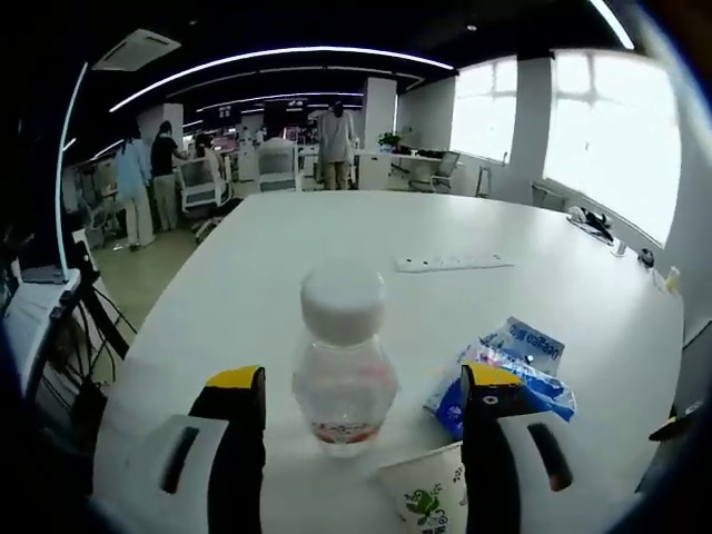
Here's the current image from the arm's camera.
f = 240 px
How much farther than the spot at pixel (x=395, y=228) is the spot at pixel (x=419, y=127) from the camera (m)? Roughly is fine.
4.63 m
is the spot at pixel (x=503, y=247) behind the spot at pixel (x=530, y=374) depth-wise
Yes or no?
yes
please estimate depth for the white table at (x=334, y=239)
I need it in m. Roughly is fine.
0.53 m
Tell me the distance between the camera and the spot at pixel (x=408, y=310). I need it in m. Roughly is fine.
0.34 m
